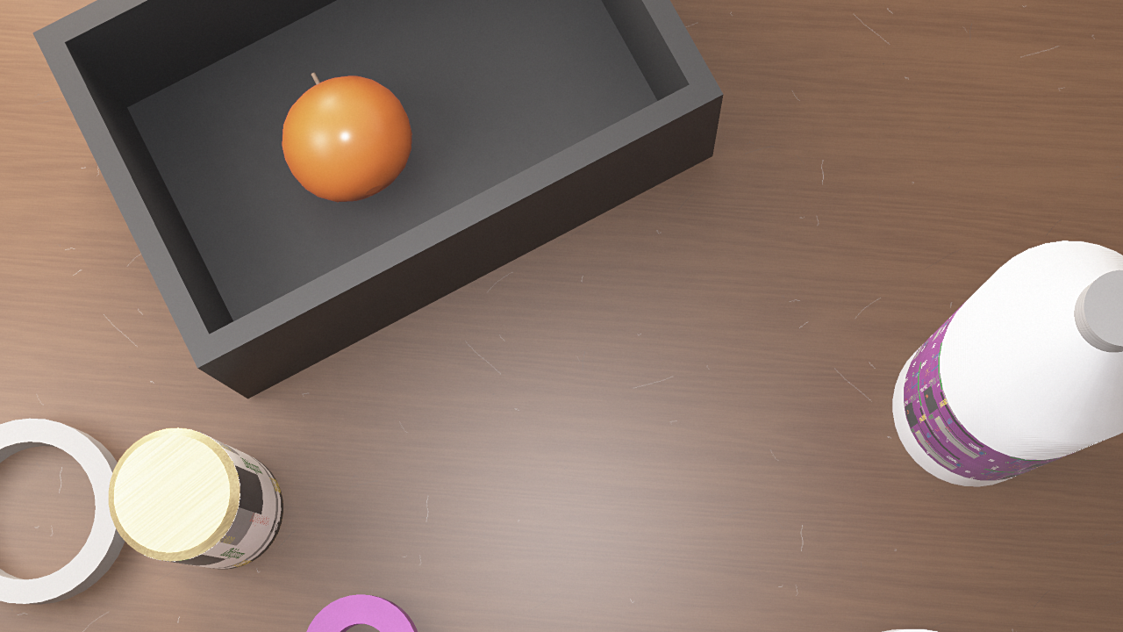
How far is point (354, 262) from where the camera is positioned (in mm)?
901

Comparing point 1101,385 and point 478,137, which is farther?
point 478,137

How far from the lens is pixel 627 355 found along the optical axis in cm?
100.9

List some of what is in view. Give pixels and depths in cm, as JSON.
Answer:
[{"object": "can", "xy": [194, 500], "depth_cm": 88.1}]

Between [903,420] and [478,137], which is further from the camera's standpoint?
[478,137]

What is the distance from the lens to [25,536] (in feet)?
3.293

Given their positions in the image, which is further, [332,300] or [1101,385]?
[332,300]

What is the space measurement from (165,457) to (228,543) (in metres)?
0.056

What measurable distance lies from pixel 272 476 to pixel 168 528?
12.0 cm

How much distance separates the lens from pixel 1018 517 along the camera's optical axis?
98.5 centimetres

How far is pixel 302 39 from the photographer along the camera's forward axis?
3.431 ft

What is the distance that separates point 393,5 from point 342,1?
0.099 feet

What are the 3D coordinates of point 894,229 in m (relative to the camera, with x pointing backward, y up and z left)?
(-1.016, 0.049, -0.190)

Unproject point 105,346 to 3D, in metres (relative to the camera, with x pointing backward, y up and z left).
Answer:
(-1.021, -0.017, 0.261)

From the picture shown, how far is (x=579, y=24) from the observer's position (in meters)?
1.041

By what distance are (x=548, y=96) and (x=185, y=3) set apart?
0.699 feet

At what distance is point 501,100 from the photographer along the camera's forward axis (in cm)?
103.5

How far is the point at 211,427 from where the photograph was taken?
1.011 m
